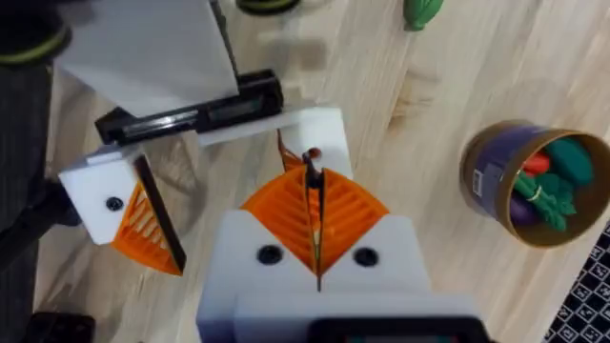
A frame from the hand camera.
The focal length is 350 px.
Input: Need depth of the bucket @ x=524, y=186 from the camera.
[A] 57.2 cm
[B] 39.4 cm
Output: B
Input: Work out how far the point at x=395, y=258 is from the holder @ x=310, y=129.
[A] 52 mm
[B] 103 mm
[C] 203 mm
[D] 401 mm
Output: B
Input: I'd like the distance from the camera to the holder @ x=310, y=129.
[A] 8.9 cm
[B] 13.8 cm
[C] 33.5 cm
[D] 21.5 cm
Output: D
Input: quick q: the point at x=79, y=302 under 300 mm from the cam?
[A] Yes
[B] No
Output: B
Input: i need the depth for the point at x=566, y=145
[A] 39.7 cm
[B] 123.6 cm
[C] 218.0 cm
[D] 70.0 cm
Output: A
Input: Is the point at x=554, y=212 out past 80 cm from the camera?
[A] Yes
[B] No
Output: B
